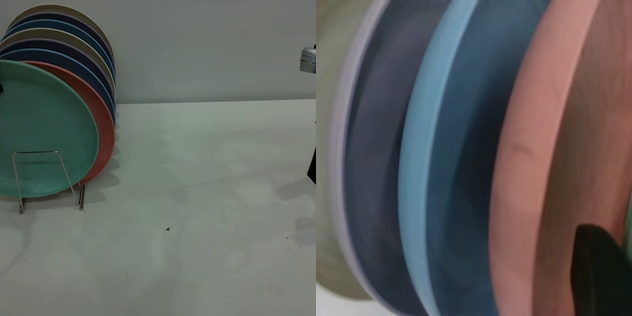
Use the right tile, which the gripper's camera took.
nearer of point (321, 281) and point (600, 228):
point (600, 228)
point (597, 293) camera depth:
9.2cm
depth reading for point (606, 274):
9.7cm
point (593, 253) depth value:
10.8cm
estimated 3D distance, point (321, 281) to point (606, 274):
14.1cm
